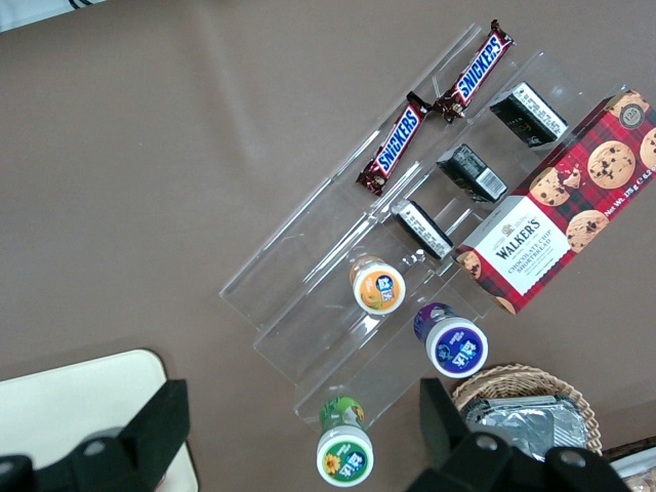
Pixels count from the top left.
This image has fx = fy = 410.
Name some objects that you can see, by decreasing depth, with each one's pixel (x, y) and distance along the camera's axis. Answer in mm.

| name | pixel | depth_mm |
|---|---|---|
| clear plastic tray | [295, 290] | 586 |
| wicker basket | [514, 380] | 575 |
| brown candy bar | [376, 173] | 518 |
| brown candy bar | [452, 105] | 498 |
| small black box | [429, 236] | 430 |
| small black box | [520, 108] | 429 |
| small black box | [461, 165] | 425 |

